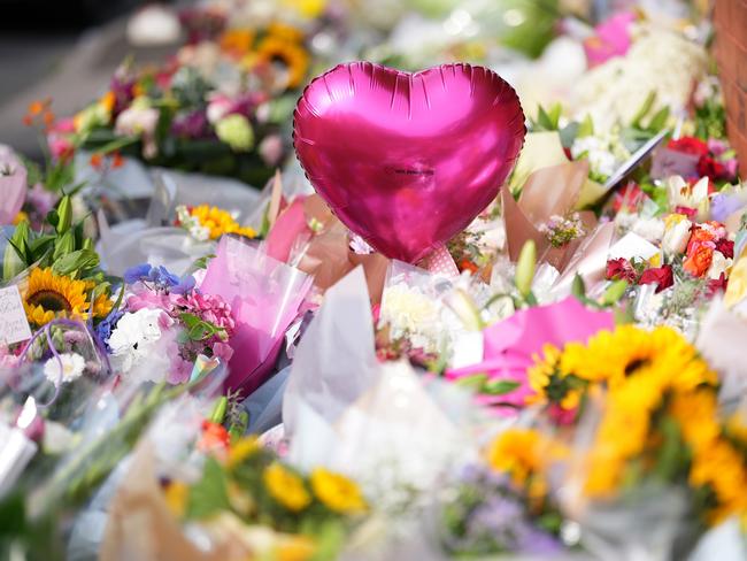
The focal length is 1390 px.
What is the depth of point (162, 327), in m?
1.74
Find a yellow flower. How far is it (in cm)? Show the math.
Position in the image: (637, 358)
Opposite edges: (563, 353), (707, 364)
Span in pixels = √((707 − 563)² + (364 − 353)²) = 144 px
Actual span ≈ 14.9 cm
Distance = focal length × actual span ÷ span in pixels = 1390 × 14.9 ÷ 144 = 143.8 cm
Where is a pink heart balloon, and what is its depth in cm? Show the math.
Position in the image: (408, 150)
Opposite edges: (295, 152), (521, 145)
Span in pixels = √((521 − 295)² + (152 − 145)²) = 226 px
Actual span ≈ 28.6 cm
Distance = focal length × actual span ÷ span in pixels = 1390 × 28.6 ÷ 226 = 175.9 cm
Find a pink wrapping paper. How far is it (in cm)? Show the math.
Position in the image: (530, 343)
Opposite edges: (448, 378), (608, 312)
Span in pixels = √((608 − 448)² + (378 − 312)²) = 173 px
Actual span ≈ 19.1 cm
Distance = focal length × actual span ÷ span in pixels = 1390 × 19.1 ÷ 173 = 153.5 cm
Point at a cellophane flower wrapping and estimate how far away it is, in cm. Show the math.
Position in the image: (254, 307)
Opposite edges: (248, 245), (259, 385)
Span in pixels = √((259 − 248)² + (385 − 245)²) = 140 px
Actual span ≈ 17.9 cm
Distance = focal length × actual span ÷ span in pixels = 1390 × 17.9 ÷ 140 = 177.7 cm
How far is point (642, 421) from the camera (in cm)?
130.8
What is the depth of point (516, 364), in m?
1.54
